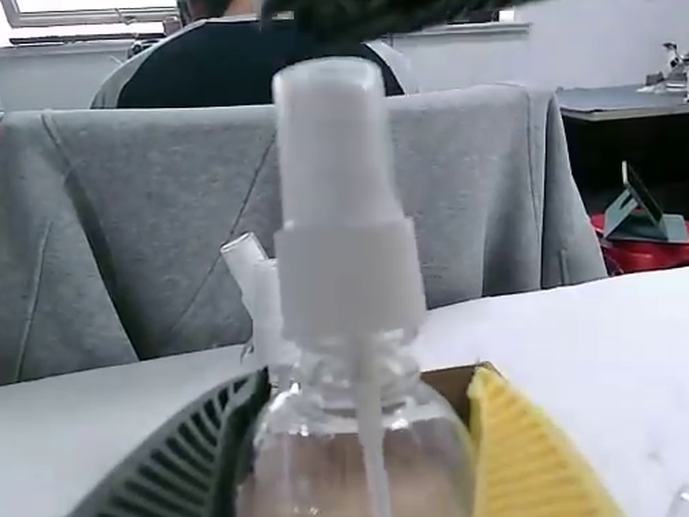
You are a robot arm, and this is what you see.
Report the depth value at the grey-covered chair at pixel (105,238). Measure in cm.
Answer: 54.5 centimeters
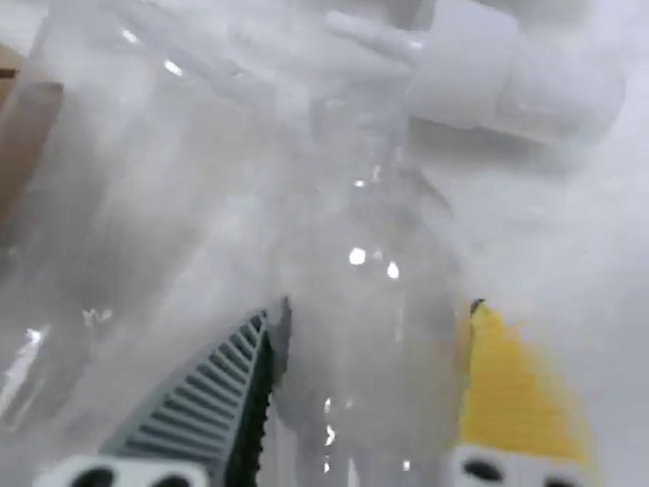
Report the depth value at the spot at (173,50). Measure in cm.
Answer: 11.5 centimeters
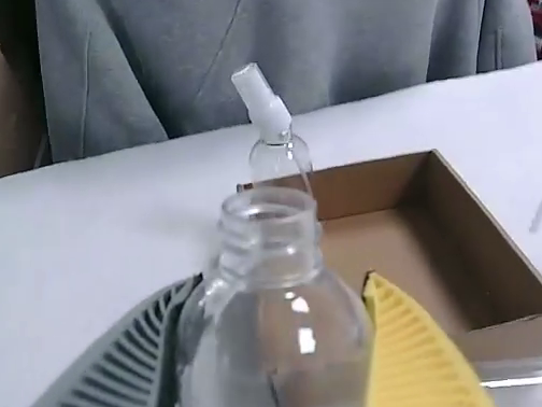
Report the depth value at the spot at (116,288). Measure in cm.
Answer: 40.0 centimeters
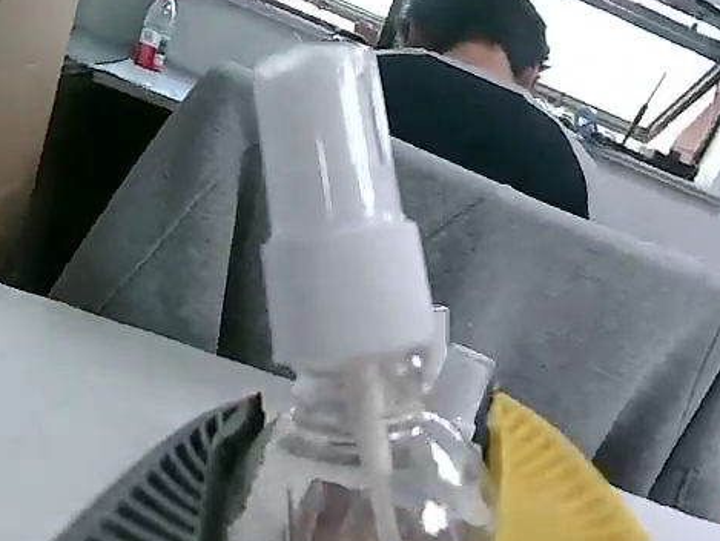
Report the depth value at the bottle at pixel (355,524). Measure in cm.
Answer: 12.2 centimeters
